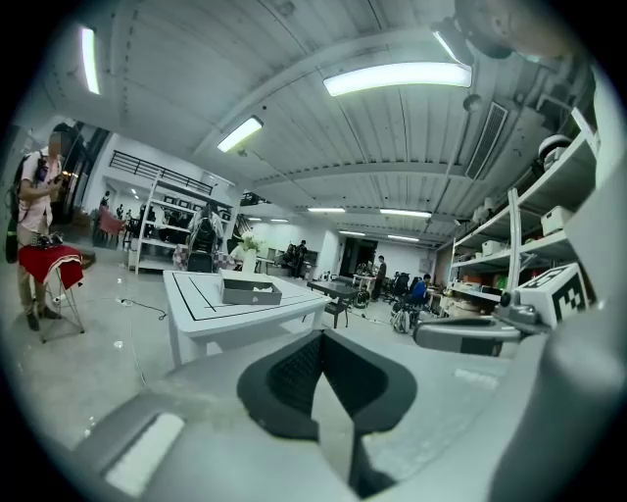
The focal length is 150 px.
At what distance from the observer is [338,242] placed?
476.2cm

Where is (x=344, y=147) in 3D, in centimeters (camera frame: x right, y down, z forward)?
(44.9, -172.5, 207.3)

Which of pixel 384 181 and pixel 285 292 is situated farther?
pixel 384 181

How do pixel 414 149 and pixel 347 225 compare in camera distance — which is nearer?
pixel 414 149

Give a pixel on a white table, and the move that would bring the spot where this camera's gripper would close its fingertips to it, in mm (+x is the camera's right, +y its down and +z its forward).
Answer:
[202,311], offset (-350, 118, 253)

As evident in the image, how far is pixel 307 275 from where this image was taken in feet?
14.773

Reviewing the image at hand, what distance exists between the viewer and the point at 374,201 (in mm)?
3607

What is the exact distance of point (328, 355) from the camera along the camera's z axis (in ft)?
0.305

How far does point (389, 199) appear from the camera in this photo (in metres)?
3.290

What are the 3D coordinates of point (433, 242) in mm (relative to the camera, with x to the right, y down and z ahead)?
(3810, -372, 4092)

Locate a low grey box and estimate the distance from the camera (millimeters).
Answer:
(252, 291), 521 millimeters

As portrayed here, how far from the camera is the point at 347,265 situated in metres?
4.691

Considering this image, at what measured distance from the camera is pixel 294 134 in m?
1.972

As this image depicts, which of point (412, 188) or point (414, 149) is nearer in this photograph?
point (414, 149)

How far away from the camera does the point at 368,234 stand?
4.682m

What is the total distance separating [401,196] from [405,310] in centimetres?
246.0

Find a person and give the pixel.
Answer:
(38, 195)

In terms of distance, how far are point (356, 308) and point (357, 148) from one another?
10.723ft

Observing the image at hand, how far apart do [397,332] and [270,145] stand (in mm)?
4051

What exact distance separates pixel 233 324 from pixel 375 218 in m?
4.670
